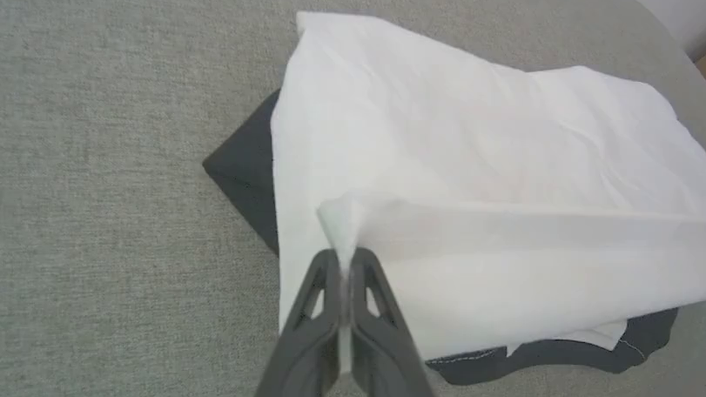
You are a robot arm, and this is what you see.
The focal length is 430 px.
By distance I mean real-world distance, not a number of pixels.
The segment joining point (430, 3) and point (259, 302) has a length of 23.5cm.
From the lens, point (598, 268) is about 20.3cm away.
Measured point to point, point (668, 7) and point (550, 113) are 88.9cm apart.
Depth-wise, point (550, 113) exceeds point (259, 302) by 9.2cm.
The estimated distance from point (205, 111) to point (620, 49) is 41.9cm.
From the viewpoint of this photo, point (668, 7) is 87.3cm away.
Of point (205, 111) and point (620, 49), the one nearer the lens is point (205, 111).
